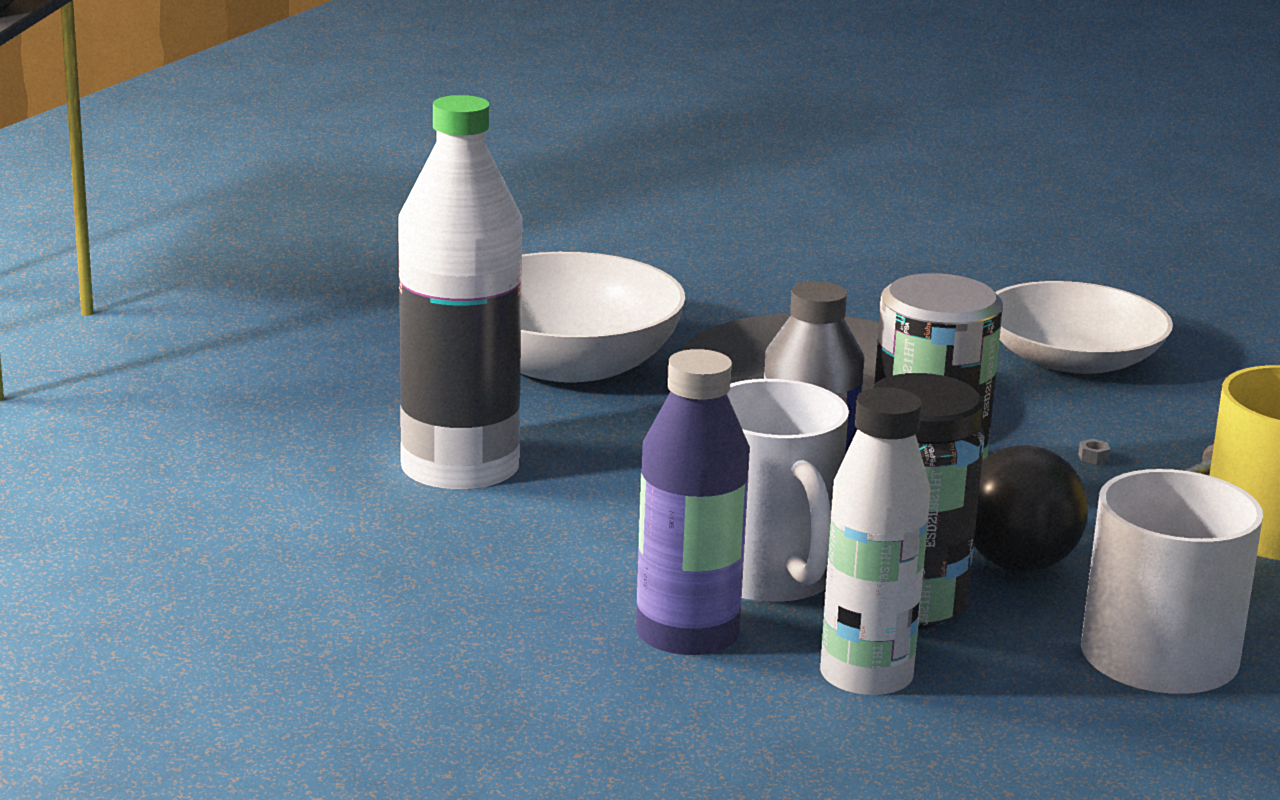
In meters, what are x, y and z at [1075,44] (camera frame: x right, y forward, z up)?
(0.404, 2.223, 0.330)

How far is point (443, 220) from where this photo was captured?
4.196 ft

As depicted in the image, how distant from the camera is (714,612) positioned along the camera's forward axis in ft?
3.851

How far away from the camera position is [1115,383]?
1.505m

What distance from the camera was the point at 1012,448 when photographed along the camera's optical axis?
1.258m

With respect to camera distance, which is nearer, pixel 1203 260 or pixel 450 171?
pixel 450 171

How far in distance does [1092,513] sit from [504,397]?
1.096ft

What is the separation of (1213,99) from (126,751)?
4.263 feet

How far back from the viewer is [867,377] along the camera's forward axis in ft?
4.889

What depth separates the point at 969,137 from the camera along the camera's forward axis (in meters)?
1.955

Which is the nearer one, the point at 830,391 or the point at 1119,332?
the point at 830,391

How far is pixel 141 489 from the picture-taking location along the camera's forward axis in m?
1.326

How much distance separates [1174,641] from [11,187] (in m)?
0.988

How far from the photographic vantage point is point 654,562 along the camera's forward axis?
1168 millimetres

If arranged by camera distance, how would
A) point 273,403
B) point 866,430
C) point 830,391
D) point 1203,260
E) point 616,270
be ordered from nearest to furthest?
point 866,430 → point 830,391 → point 273,403 → point 616,270 → point 1203,260

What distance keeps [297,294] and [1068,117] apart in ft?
2.430

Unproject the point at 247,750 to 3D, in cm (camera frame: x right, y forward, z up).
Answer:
(-17.8, 108.9, -15.9)
